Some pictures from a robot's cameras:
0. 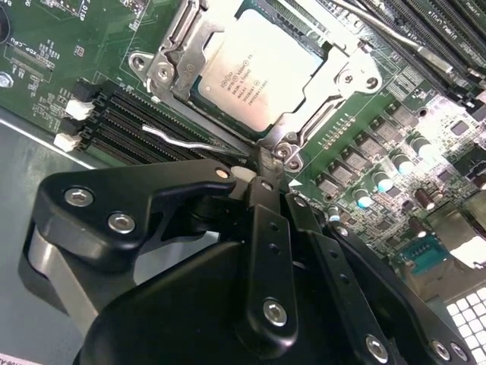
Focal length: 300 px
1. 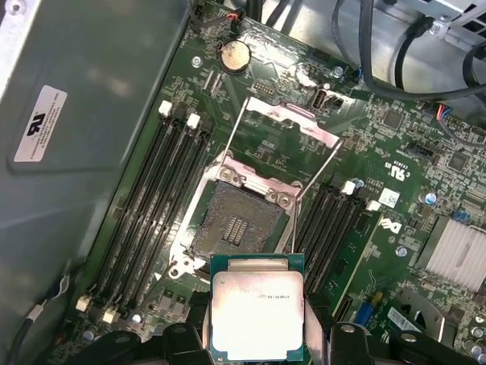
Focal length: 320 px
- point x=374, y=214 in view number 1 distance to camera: 8.4 inches.
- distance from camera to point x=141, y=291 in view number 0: 2.4 inches.
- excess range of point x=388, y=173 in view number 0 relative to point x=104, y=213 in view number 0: 3.8 inches.
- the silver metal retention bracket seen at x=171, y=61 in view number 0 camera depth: 5.3 inches.
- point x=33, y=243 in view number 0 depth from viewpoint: 2.8 inches.
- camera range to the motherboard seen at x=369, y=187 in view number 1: 9.3 inches.
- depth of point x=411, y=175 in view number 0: 6.6 inches.
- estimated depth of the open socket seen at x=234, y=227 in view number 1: 9.1 inches.
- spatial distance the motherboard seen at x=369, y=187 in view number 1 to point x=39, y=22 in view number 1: 8.5 inches.
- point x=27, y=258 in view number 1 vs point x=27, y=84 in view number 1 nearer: Point x=27, y=84 in view number 1.
